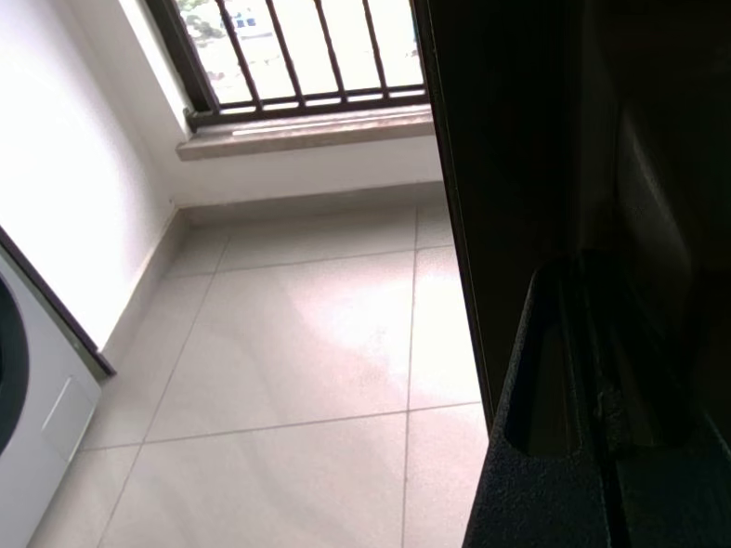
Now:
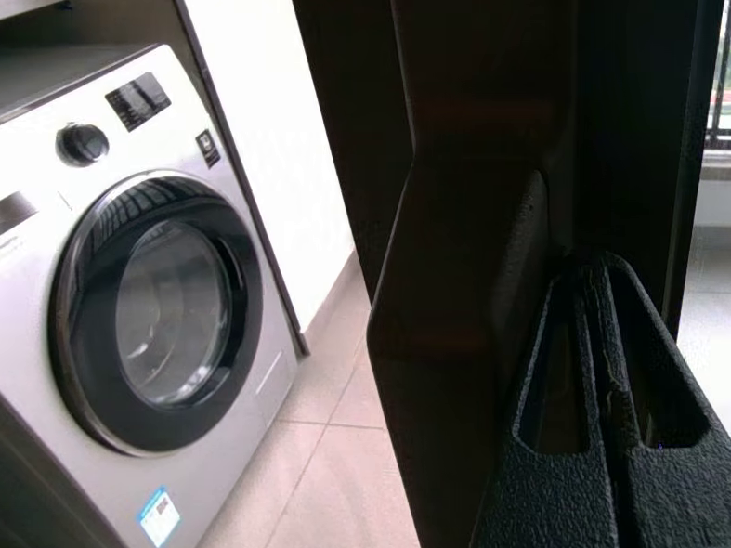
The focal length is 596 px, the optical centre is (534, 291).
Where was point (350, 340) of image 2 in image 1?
[163, 350]
